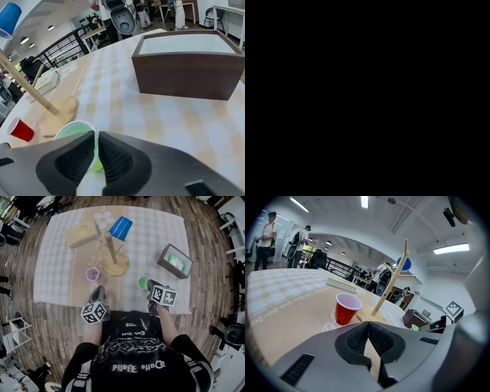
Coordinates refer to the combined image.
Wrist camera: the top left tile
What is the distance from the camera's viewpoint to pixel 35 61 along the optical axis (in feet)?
4.876

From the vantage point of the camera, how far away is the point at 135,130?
0.185 m

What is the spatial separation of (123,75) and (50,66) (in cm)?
342.1

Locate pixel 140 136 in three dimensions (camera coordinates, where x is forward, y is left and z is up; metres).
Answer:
(0.176, -0.035, -0.072)

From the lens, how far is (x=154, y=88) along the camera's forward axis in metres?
0.214

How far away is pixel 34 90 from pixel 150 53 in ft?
0.959

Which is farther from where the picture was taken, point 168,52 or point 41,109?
point 41,109

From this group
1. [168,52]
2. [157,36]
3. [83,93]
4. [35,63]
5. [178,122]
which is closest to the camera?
[168,52]

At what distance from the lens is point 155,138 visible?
0.547ft

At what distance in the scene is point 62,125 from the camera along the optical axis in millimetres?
213

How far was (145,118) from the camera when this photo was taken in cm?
19.6

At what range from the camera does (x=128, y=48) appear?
439 mm

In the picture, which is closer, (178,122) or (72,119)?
(178,122)

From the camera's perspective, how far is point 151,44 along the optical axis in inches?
8.45

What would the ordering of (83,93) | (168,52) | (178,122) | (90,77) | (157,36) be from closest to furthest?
(168,52), (178,122), (157,36), (83,93), (90,77)

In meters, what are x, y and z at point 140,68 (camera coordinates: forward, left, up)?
(0.183, -0.038, 0.057)

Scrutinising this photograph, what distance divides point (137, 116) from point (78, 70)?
1.325 feet

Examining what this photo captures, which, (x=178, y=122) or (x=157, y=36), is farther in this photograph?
(x=157, y=36)

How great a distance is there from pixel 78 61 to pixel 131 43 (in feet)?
1.201

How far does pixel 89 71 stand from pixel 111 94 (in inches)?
8.34

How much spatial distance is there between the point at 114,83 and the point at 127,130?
157 millimetres

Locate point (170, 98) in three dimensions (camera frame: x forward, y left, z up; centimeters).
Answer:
(20.9, -10.8, -0.3)

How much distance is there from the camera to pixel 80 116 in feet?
0.781
